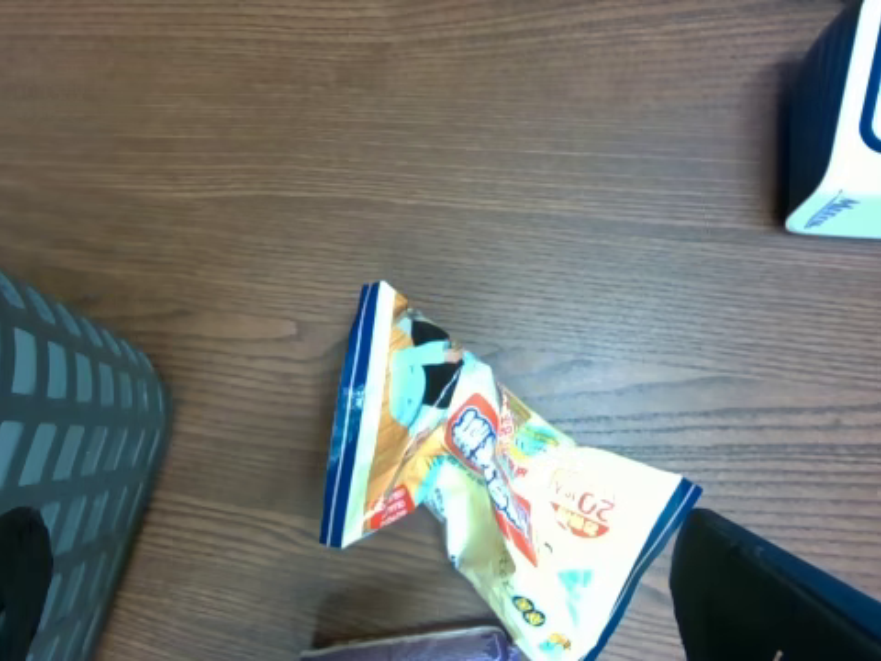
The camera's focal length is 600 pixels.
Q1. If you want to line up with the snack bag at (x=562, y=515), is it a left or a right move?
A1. right

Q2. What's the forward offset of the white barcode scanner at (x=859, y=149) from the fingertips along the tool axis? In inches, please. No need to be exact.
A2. 9 in

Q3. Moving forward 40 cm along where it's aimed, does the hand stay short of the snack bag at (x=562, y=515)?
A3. nope

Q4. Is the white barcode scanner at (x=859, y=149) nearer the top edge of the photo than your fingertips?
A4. yep

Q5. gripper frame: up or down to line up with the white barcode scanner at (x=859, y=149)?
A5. up

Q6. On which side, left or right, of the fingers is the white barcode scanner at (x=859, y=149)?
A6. right

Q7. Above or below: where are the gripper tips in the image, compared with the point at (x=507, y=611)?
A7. above

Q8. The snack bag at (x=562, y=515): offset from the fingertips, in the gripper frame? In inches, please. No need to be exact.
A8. right: 4 in; down: 6 in; forward: 7 in

